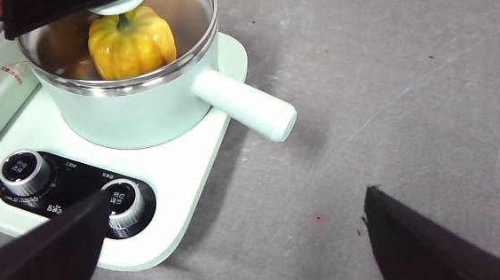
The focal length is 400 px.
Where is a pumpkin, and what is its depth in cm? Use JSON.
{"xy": [130, 42], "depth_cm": 36.2}
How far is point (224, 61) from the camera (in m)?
0.414
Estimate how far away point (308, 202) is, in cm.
38.3
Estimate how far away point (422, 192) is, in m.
0.390
